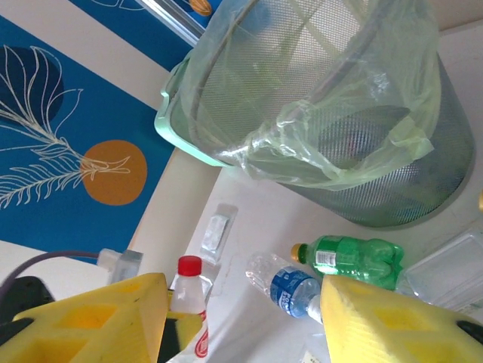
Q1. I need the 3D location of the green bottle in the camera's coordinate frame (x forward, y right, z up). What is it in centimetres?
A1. (36.4, 16.0, -9.8)

